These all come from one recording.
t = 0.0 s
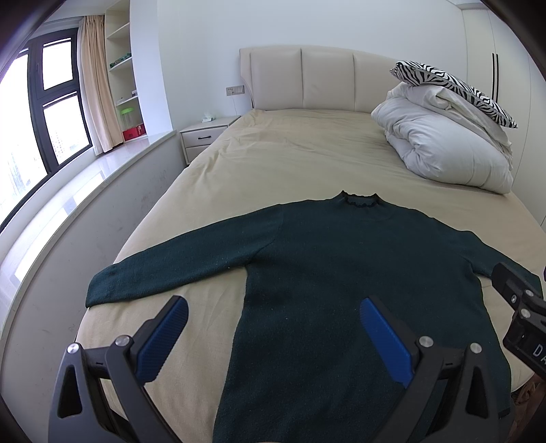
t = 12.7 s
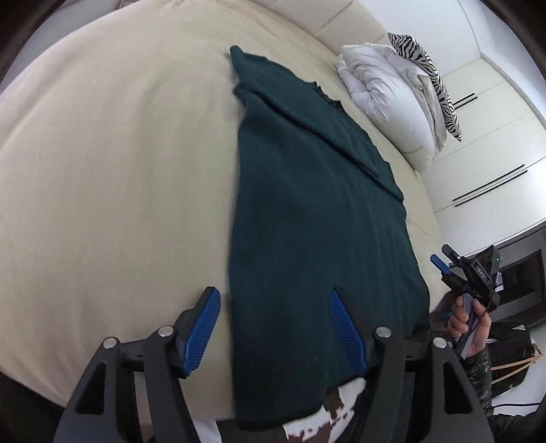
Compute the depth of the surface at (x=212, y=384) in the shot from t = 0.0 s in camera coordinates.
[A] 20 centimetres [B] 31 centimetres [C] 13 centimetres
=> A
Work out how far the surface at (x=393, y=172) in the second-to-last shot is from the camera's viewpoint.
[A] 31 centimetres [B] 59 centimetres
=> B
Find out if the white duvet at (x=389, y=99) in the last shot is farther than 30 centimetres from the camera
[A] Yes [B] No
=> A
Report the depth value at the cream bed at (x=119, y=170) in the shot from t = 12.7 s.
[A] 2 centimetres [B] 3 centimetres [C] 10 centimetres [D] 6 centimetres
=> C
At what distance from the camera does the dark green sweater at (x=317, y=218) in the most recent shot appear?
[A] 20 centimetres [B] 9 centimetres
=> A
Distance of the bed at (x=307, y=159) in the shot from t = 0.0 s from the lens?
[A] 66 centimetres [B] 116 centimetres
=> A
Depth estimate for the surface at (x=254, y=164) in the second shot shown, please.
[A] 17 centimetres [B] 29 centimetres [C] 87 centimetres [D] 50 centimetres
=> A
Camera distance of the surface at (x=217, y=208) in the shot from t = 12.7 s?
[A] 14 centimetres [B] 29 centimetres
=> A
